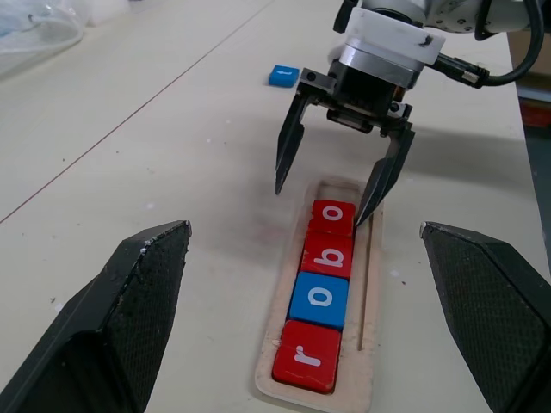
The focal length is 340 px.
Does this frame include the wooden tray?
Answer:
yes
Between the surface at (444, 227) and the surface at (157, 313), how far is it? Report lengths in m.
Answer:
0.076 m
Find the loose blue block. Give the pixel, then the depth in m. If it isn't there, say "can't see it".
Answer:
(282, 76), 0.384 m
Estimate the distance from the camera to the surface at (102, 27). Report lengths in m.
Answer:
0.524 m
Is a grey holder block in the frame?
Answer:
no
